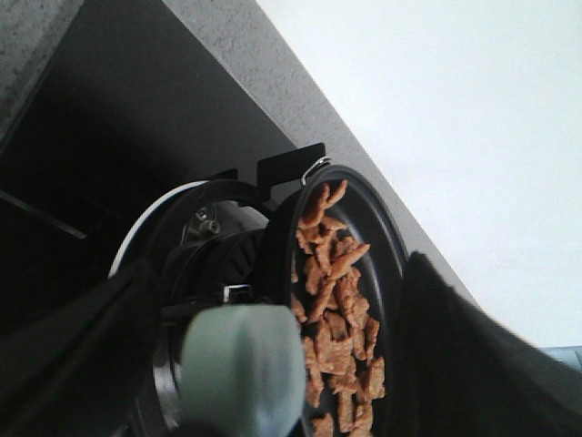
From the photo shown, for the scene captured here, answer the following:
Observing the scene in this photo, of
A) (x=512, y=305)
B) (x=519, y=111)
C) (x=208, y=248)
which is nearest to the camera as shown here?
(x=208, y=248)

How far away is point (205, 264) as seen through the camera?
8.66 inches

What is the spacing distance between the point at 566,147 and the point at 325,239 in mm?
384

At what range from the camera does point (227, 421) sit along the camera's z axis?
0.318ft

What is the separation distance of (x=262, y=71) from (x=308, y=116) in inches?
2.83

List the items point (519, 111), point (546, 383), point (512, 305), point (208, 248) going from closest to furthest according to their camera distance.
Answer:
point (546, 383) < point (208, 248) < point (519, 111) < point (512, 305)

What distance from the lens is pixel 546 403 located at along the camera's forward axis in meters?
0.064

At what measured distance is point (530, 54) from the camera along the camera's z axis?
15.24 inches

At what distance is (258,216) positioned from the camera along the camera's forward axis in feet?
0.961

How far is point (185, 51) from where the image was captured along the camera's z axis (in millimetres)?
289

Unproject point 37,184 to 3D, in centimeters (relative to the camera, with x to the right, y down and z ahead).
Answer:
(-10.5, -0.6, 18.7)

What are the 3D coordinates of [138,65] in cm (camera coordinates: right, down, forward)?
(-8.6, -7.4, 25.1)

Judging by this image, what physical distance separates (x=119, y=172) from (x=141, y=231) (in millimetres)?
34

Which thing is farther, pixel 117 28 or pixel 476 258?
pixel 476 258

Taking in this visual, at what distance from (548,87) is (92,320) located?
17.69 inches

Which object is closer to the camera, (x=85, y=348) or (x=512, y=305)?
(x=85, y=348)

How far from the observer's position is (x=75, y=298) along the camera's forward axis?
0.618 feet

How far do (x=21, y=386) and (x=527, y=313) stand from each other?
100.0 cm

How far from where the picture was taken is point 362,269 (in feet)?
0.935

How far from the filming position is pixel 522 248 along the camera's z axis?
0.676m

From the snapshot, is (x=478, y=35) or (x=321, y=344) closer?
(x=321, y=344)

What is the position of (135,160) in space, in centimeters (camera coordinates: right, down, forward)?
(-8.2, -2.0, 23.4)
